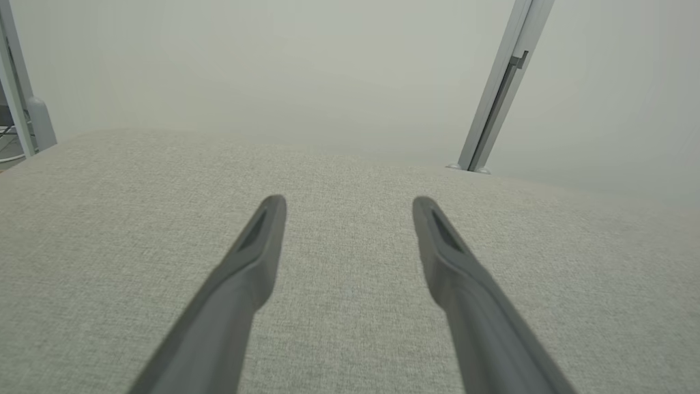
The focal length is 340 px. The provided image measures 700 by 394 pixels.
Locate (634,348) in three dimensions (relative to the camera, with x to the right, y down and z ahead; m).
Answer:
(0.206, 0.110, 0.233)

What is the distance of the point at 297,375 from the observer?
193mm

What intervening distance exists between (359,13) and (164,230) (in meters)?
0.537

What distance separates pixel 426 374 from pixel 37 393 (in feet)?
0.680

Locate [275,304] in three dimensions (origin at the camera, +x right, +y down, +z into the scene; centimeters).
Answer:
(-5.0, 7.2, 22.9)

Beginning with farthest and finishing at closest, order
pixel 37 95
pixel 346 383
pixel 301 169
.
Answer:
pixel 37 95 → pixel 301 169 → pixel 346 383

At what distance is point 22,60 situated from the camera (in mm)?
720

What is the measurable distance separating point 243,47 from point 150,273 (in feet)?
1.850

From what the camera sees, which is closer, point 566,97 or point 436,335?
point 436,335

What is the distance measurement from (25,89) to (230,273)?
1028mm

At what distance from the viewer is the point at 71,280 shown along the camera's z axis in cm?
22.7

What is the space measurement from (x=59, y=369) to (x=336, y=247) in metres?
0.183

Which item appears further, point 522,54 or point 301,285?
point 522,54

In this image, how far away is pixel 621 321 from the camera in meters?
0.252

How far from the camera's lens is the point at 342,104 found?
719 mm

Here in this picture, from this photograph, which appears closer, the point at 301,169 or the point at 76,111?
the point at 301,169

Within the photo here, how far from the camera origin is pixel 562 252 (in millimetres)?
316

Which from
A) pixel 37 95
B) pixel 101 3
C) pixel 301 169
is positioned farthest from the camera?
pixel 37 95

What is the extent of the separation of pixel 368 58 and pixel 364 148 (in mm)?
197

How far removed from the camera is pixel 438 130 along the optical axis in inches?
29.04

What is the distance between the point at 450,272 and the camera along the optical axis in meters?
0.077

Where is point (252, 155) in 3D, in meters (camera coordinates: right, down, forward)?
(-0.121, -0.052, 0.419)

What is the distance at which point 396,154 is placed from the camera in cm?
76.8
